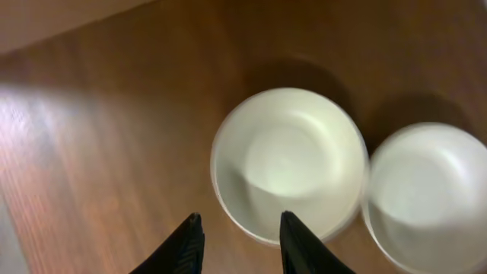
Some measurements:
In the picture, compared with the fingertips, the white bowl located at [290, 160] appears higher.
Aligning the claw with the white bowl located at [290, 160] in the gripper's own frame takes 2.7 inches right and 4.7 inches down.
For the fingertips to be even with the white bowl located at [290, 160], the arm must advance 9.6 inches.
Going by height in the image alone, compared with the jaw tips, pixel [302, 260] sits lower.
